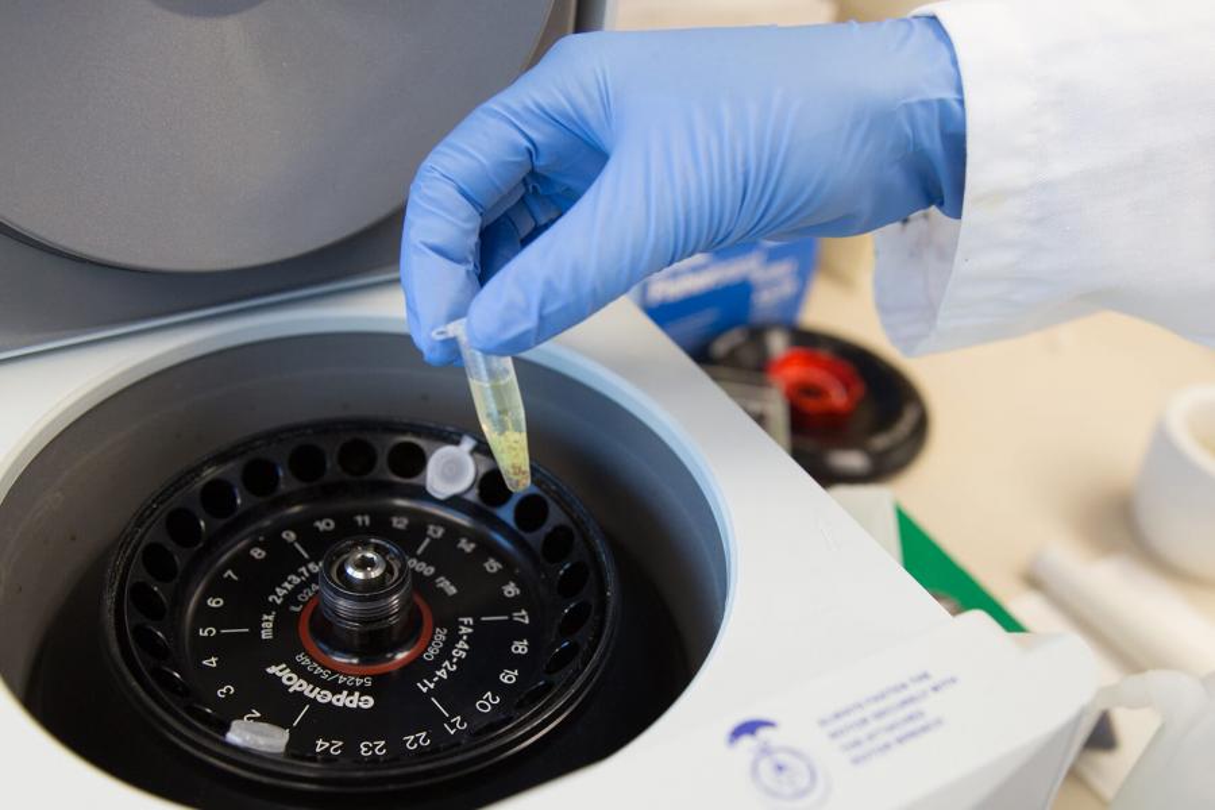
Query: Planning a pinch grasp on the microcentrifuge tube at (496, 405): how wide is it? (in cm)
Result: 1.2 cm.
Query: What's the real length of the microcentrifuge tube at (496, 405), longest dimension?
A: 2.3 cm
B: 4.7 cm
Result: B
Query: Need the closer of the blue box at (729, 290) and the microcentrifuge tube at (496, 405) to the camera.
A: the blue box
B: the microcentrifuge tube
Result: B
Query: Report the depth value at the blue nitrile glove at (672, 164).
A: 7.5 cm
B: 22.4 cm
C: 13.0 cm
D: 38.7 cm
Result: D
